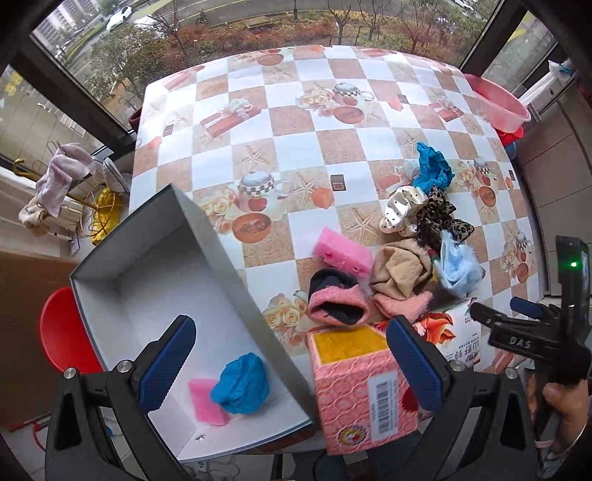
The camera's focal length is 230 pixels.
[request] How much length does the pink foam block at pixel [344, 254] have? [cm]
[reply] approx. 7 centimetres
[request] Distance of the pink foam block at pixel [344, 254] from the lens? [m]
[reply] approx. 0.25 metres
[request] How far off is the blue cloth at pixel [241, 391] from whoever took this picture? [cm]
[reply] approx. 21 centimetres
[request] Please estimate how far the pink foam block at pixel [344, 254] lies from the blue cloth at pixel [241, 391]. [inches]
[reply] approx. 8 inches
